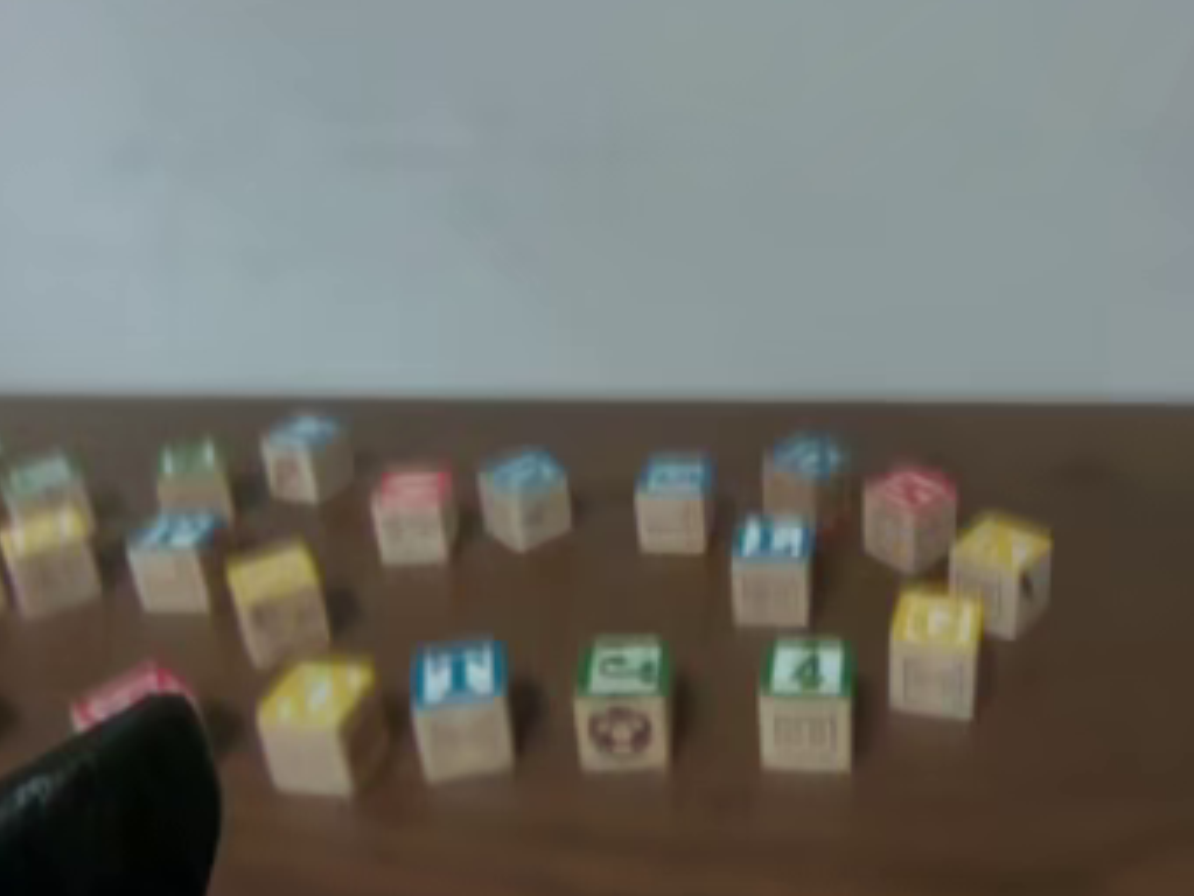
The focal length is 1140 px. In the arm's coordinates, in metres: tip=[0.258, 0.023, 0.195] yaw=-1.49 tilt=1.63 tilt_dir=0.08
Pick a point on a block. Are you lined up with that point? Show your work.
Block: pixel (810, 659)
Where the gripper would land if lowered vertically: below the picture
Gap right in the picture ≈ 0.007 m
Gap up in the picture ≈ 0.245 m
Picture right, in the arm's axes = (cos(yaw), sin(yaw)) = (cos(-1.49), sin(-1.49)) = (0.081, -0.997)
Picture up, in the arm's axes = (-sin(yaw), cos(yaw)) = (0.997, 0.081)
Move = gap right * picture right + gap up * picture up = 0.007 * (0.081, -0.997) + 0.245 * (0.997, 0.081) = (0.245, 0.013) m
New position = tip + move = (0.258, 0.023) + (0.245, 0.013) = (0.503, 0.036) m
Length of the move = sqrt(0.245^2 + 0.013^2) = 0.245 m
Lined up (within 0.02 m)? 0.245 >= 0.02, so no
